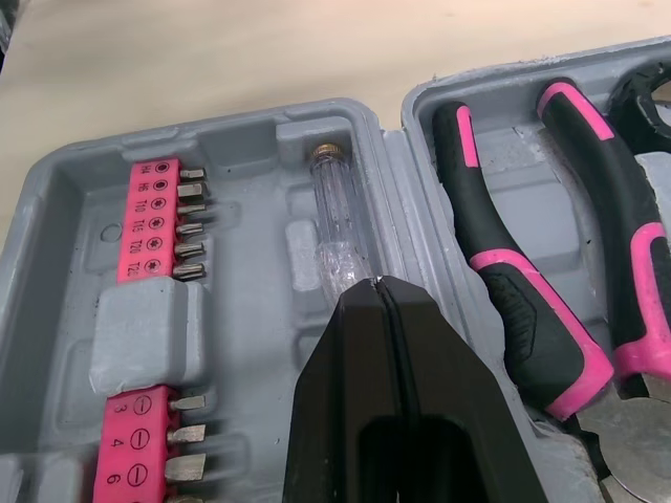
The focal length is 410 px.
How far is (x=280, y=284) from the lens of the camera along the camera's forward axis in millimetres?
121

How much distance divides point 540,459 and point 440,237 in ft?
0.189

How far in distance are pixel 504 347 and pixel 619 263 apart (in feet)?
0.128

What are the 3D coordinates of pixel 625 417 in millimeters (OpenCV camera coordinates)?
(64, 36, 91)

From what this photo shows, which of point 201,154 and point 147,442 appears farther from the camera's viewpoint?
point 201,154

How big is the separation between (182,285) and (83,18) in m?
0.200

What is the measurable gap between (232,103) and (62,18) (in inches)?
5.35

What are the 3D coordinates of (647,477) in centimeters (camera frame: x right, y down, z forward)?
(6.4, 4.7, 8.6)

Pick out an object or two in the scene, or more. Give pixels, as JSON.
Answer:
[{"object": "clear-handled driver", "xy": [336, 224]}]

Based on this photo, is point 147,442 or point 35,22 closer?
point 147,442

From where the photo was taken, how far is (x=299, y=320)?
115mm

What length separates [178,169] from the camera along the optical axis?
0.141 m

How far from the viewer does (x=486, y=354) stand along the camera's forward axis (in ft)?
0.326

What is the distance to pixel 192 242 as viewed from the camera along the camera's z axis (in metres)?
0.131

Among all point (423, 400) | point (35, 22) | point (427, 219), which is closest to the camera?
point (423, 400)

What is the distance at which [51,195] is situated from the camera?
0.137 meters

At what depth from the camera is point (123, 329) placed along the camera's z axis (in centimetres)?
11.0

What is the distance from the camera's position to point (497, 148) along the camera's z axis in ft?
0.468
